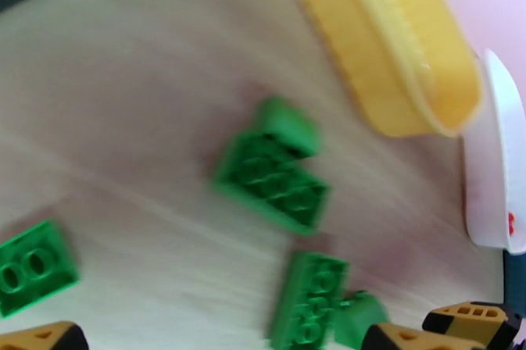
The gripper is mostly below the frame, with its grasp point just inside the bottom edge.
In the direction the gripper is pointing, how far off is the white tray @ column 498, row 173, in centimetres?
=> 16.0 cm
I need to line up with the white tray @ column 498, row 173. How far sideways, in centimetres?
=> 28.2 cm to the right
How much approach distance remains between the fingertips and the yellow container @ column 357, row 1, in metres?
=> 0.145 m
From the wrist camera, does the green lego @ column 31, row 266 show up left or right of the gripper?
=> left
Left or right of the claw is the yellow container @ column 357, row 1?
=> right
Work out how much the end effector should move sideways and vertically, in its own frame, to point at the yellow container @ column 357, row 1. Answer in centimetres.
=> 8.4 cm to the right, then 11.0 cm up
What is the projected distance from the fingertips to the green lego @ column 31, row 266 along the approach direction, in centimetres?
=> 3.7 cm
